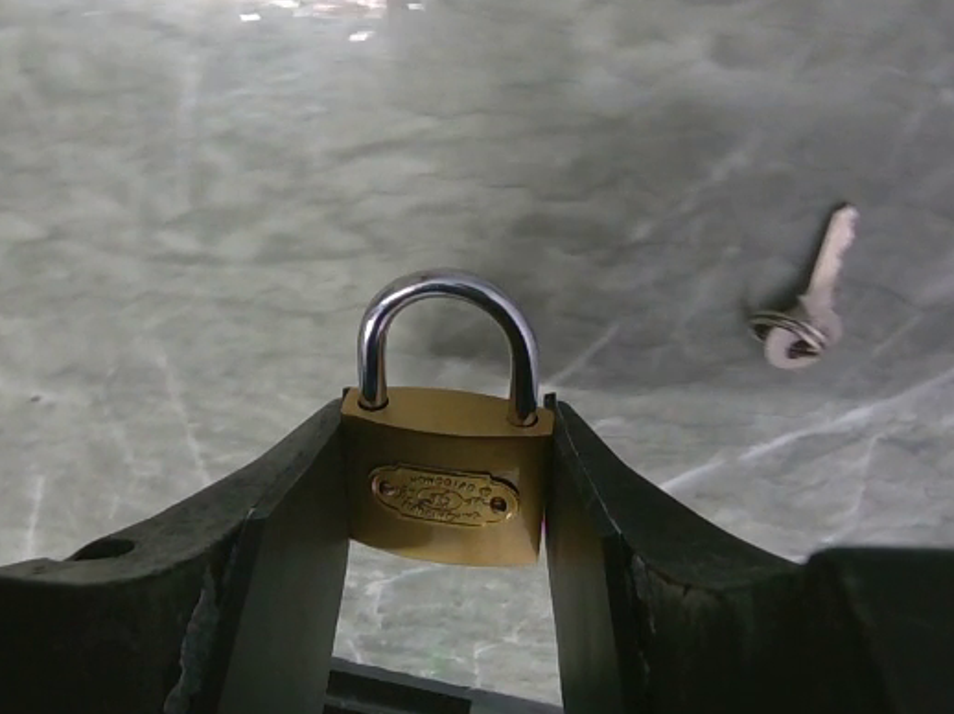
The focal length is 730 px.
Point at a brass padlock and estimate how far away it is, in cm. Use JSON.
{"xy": [446, 464], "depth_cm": 12.8}
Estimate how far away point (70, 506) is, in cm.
23.8
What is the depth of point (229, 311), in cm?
16.4
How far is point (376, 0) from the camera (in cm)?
11.3
